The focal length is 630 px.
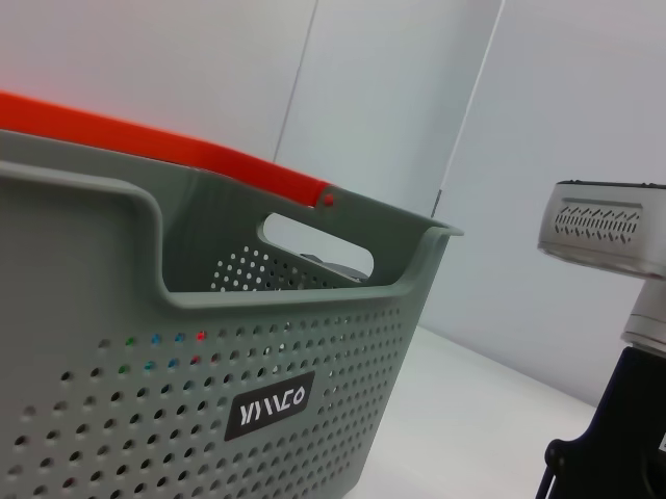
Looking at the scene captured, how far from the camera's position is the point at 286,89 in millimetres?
607

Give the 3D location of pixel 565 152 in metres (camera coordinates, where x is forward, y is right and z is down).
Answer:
(0.862, 0.322, -0.137)

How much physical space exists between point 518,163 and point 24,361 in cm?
80.7

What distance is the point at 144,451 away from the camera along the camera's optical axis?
9.29 inches

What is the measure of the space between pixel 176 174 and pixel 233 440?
296 millimetres

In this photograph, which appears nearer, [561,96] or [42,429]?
[42,429]

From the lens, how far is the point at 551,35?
86.6cm

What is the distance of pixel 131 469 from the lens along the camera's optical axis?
234mm

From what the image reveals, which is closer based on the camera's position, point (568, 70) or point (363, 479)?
point (363, 479)

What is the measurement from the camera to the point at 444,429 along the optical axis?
1.970 feet

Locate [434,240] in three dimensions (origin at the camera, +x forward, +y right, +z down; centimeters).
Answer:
(36.2, 6.2, -0.7)

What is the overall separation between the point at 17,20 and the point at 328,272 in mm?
269

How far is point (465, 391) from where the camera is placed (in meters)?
0.730

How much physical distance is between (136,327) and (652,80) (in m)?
0.801

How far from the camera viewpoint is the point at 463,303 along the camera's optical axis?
93.6 cm

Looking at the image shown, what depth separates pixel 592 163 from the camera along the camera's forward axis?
0.846 meters

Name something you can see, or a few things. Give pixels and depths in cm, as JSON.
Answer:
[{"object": "orange strip", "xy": [156, 145], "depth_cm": 49.9}]

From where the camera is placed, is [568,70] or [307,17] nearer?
[307,17]
